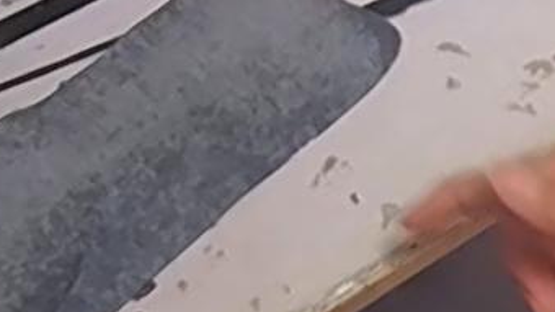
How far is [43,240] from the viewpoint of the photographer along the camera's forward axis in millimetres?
399

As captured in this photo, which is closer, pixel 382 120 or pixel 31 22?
pixel 382 120

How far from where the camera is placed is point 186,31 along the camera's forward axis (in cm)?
44.7

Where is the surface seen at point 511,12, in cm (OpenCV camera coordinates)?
(10.2, -6.3, 43.4)

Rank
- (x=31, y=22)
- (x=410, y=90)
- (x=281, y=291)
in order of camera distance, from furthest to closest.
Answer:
(x=31, y=22) → (x=410, y=90) → (x=281, y=291)

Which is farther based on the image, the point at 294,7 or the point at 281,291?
the point at 294,7

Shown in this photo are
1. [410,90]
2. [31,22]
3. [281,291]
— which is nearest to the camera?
[281,291]

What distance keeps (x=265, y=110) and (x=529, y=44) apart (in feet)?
0.379

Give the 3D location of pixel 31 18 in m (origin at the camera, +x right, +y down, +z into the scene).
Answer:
(-0.109, -0.061, 0.464)

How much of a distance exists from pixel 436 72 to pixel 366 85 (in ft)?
0.099

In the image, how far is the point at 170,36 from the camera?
0.448 meters

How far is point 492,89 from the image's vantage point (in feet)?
1.364

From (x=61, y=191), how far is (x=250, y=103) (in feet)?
0.275

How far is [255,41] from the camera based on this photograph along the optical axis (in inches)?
17.30

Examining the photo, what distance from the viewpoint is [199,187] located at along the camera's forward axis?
404mm

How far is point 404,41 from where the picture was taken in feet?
1.418

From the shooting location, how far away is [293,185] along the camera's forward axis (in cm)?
40.2

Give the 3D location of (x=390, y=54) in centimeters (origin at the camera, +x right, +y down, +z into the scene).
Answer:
(4.8, -4.3, 43.0)

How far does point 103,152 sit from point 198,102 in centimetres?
4.4

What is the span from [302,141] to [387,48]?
5.8 cm

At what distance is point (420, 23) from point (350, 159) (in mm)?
74

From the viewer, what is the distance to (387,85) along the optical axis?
0.422 metres
